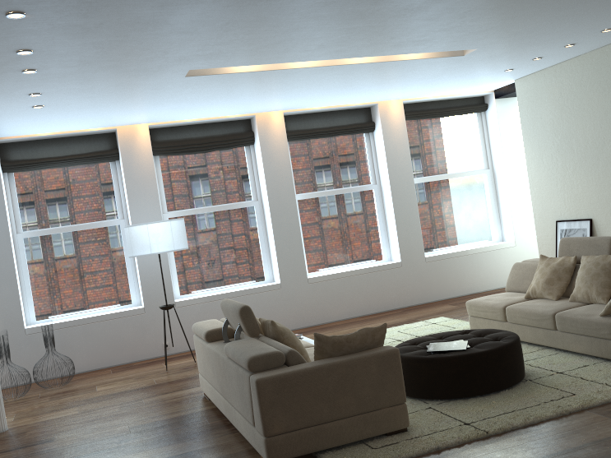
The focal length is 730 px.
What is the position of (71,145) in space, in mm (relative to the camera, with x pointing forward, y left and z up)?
(9539, 3016, 1074)

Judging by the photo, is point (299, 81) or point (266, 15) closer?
point (266, 15)

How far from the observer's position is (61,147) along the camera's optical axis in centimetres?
950

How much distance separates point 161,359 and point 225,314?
351 cm

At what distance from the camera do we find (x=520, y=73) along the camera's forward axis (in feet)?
31.5

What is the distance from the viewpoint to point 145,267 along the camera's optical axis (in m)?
9.50

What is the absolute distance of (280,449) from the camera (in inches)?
181

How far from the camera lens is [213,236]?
10115mm

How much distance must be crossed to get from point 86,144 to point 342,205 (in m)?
3.65

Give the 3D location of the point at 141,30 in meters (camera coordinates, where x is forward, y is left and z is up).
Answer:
(5.11, 1.14, 1.38)

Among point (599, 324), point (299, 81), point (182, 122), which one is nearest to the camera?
point (599, 324)

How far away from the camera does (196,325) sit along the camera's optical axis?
22.4ft

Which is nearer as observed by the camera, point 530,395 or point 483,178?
point 530,395

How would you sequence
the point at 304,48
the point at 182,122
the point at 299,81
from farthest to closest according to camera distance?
1. the point at 182,122
2. the point at 299,81
3. the point at 304,48

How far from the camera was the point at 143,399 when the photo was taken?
721cm

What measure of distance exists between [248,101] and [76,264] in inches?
124

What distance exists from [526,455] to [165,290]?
625cm

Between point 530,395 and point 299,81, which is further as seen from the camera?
point 299,81

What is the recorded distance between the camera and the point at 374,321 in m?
9.74

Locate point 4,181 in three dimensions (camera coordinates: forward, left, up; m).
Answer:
(9.34, 3.79, 0.60)

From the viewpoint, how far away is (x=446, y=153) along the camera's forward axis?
11276 millimetres

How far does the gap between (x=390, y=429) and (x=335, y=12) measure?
299cm

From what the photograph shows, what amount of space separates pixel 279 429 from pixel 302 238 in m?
6.00
